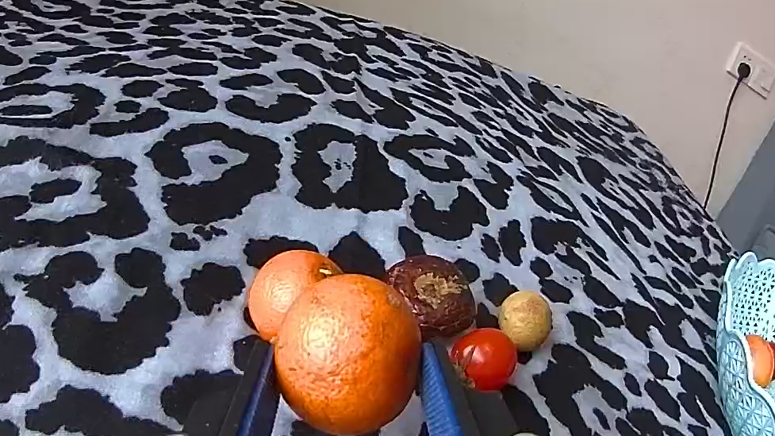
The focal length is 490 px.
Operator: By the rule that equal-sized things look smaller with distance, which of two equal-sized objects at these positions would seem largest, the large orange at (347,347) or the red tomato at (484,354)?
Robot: The large orange
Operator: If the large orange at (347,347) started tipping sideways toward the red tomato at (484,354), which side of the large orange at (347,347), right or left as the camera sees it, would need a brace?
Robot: Right
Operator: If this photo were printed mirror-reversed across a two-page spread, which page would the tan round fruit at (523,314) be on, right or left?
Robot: Left
